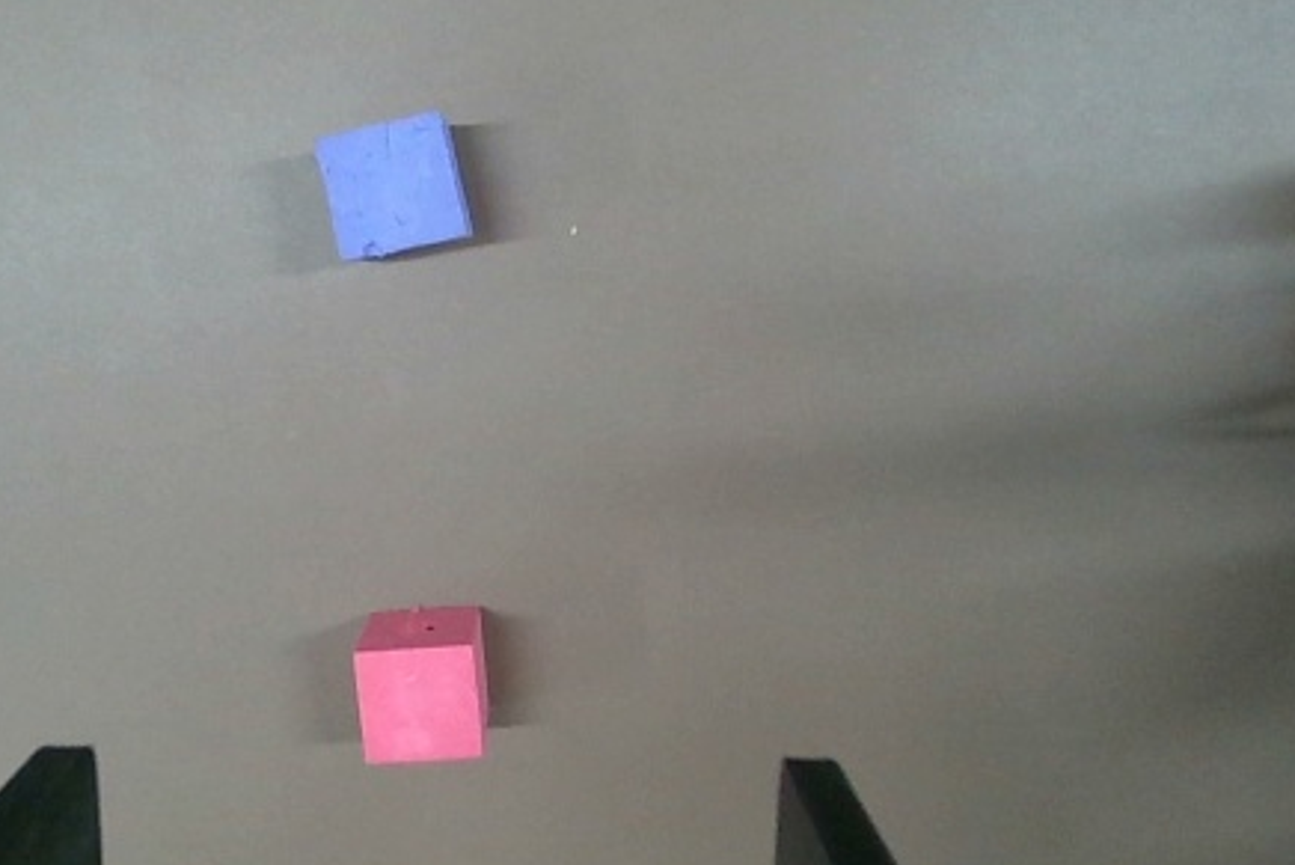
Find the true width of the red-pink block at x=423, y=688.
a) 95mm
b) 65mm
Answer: b
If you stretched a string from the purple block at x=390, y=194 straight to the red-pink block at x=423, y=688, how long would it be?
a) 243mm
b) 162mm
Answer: a
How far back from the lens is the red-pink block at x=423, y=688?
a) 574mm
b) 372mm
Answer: a
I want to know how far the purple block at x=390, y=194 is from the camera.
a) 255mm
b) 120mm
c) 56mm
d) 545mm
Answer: d
